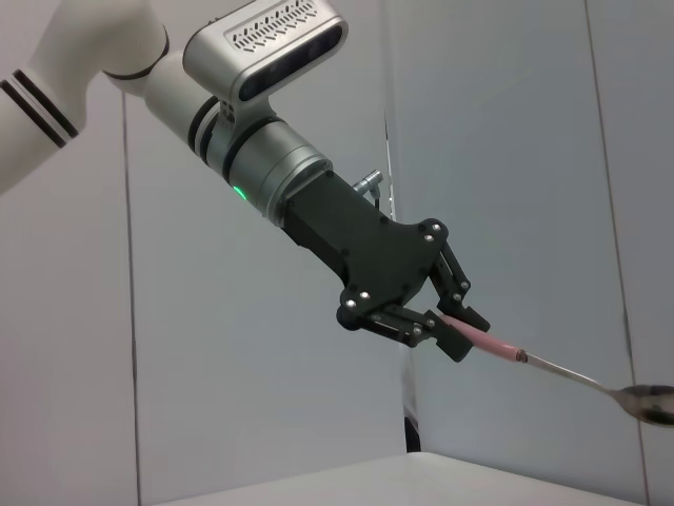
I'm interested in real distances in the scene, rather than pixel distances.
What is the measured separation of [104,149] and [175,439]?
0.39m

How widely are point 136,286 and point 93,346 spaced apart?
3.61 inches

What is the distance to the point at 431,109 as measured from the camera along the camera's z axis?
100.5 centimetres

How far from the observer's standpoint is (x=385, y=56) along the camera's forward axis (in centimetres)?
109.5

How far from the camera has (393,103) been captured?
3.569 feet

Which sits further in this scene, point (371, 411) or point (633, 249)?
point (371, 411)

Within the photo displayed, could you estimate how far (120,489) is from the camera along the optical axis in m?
0.80

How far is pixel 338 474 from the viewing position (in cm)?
92.2

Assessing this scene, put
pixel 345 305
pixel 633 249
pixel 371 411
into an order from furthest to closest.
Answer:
pixel 371 411, pixel 633 249, pixel 345 305

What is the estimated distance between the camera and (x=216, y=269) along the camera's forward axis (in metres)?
0.90

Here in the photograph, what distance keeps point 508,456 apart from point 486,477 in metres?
0.05

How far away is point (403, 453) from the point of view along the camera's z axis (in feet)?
3.39

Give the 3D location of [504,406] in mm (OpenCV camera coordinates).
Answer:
(222, 210, 887)

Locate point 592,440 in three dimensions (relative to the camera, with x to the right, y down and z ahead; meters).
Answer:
(0.294, 0.220, 0.763)

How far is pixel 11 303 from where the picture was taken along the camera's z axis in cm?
76.6

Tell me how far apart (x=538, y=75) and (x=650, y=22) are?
16.0 centimetres

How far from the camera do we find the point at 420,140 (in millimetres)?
1031

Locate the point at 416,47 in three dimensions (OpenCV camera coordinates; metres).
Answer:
(0.116, -0.333, 1.033)

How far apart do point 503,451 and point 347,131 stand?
0.55m

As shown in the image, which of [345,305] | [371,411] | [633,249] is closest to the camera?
[345,305]

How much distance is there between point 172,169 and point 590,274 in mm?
562

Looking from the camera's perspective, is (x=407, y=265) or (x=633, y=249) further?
(x=633, y=249)

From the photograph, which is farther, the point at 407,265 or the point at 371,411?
the point at 371,411
